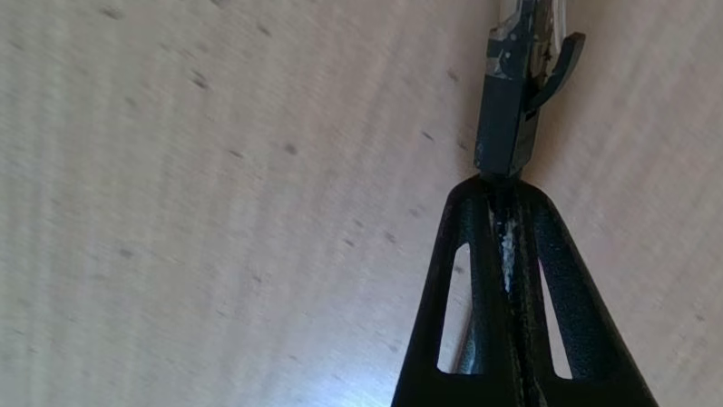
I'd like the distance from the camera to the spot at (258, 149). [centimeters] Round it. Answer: 13 cm.
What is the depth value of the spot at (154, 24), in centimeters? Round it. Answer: 12 cm.
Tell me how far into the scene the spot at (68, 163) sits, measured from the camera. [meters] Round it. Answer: 0.13 m.
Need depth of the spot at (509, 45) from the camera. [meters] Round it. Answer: 0.10 m.
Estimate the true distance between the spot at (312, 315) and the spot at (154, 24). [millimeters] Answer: 71 mm.
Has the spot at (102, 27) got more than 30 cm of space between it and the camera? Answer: No.
